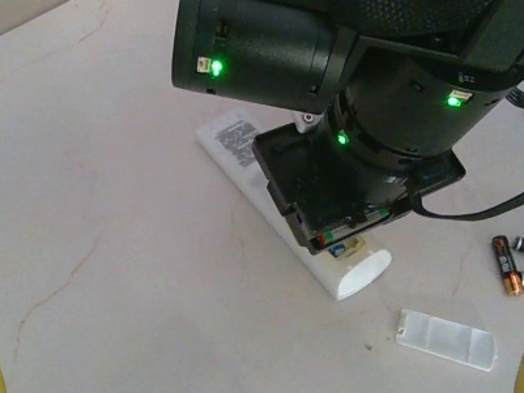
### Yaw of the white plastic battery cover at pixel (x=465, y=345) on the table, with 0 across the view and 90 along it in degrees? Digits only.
19

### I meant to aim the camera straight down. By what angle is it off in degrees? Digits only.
35

